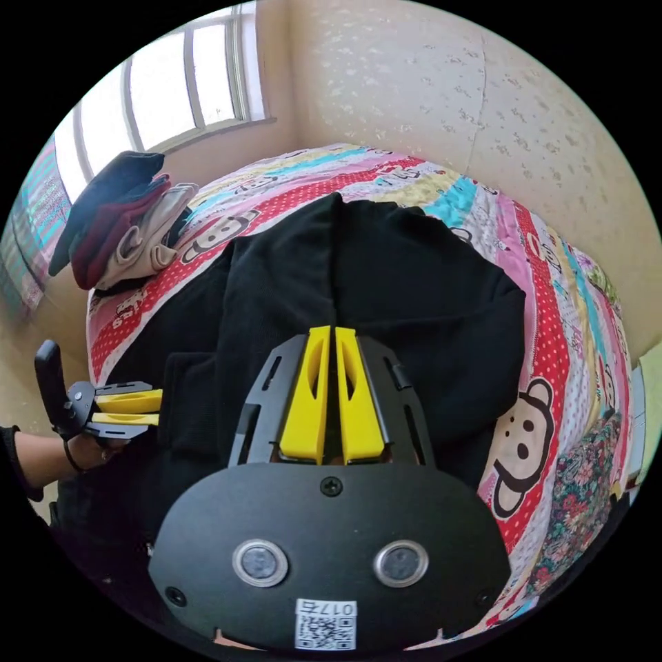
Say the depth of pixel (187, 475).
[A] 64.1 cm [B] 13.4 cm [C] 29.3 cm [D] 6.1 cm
B
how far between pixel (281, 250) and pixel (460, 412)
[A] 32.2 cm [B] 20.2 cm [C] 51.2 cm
A
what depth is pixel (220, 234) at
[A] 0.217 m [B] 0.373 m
B
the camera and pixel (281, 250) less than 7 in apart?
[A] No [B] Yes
A
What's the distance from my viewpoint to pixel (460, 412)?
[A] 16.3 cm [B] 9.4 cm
A
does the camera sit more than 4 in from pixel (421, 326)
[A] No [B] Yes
B
